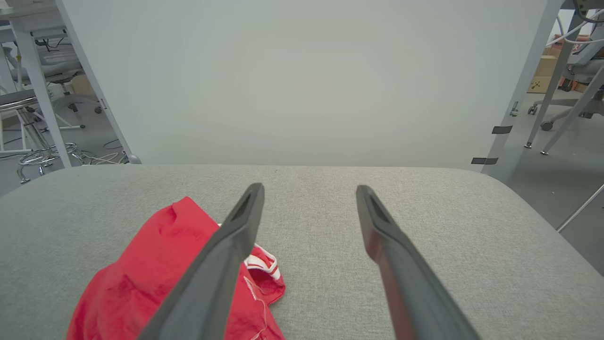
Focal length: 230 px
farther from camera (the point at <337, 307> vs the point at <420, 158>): the point at <420, 158>
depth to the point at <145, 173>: 50.3 centimetres
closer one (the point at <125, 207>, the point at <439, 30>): the point at <125, 207>
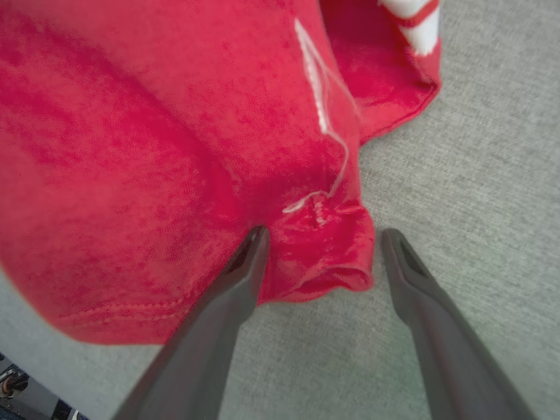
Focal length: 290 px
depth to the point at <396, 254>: 8.3 centimetres
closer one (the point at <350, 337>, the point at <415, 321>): the point at <415, 321>
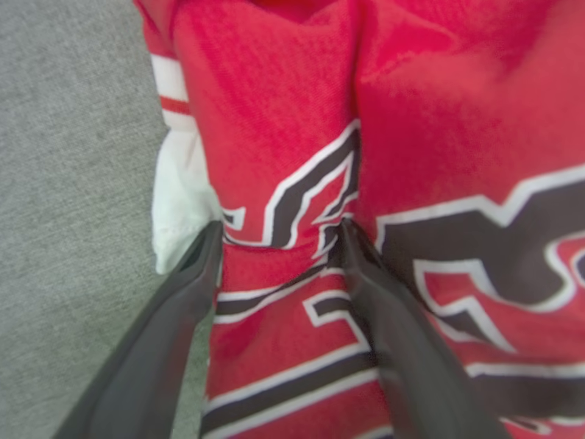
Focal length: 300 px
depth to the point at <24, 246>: 7.9 centimetres
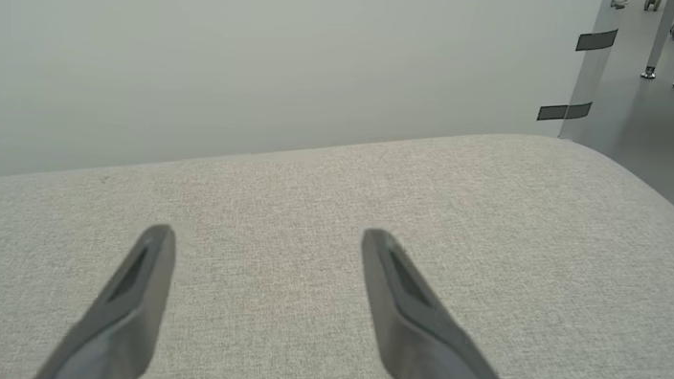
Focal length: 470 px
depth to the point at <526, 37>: 61.2 centimetres
